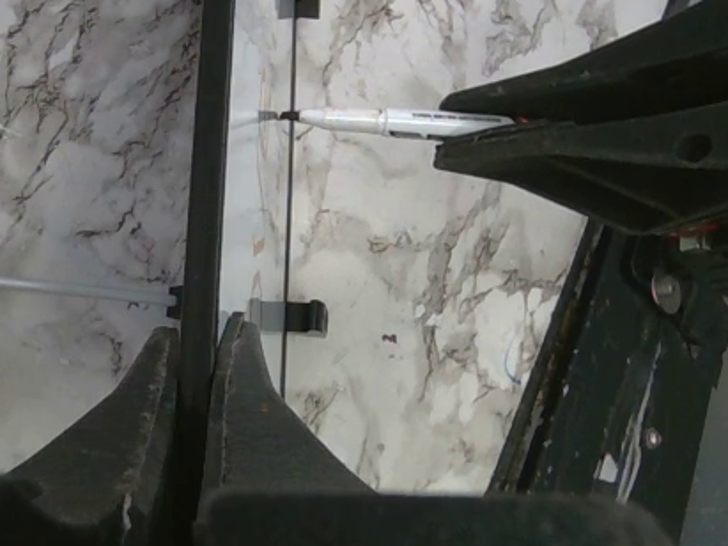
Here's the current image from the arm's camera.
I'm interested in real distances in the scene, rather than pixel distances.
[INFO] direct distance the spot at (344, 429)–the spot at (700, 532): 277mm.
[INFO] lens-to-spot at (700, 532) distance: 518mm.
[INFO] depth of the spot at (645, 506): 488mm.
